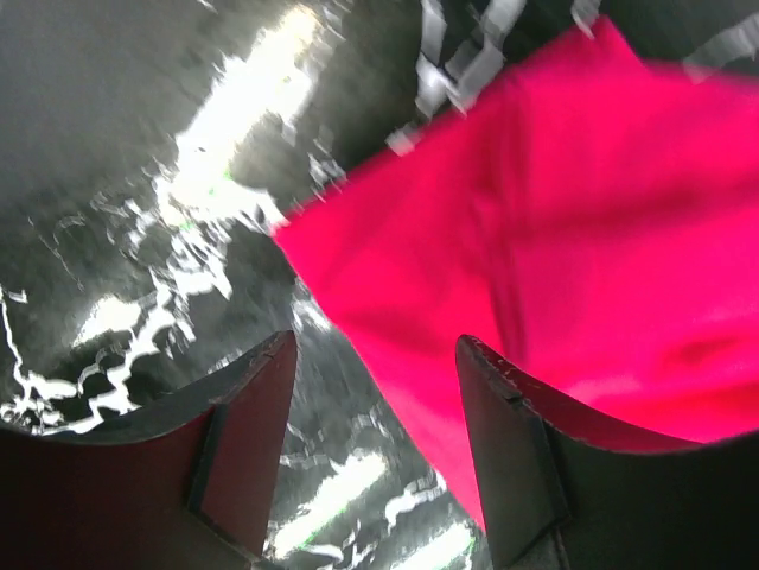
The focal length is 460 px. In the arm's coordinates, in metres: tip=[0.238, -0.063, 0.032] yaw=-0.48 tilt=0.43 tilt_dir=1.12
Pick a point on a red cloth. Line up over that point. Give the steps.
Red cloth: pixel (571, 225)
Going straight down, the gripper lands at: (376, 323)
Gap right in the picture ≈ 0.054 m
Gap up in the picture ≈ 0.044 m
Picture right, in the arm's axes = (cos(yaw), sin(yaw)) = (cos(-0.48), sin(-0.48)) = (0.887, -0.462)
Picture up, in the arm's axes = (-sin(yaw), cos(yaw)) = (0.462, 0.887)
Move = gap right · picture right + gap up · picture up = 0.054 · (0.887, -0.462) + 0.044 · (0.462, 0.887) = (0.068, 0.014) m
Goal = tip + move = (0.238, -0.063) + (0.068, 0.014) = (0.306, -0.049) m
Distance to move = √(0.068² + 0.014²) = 0.069 m
Lined up before the move (within 0.02 m)? 0.069 ≥ 0.02, so no
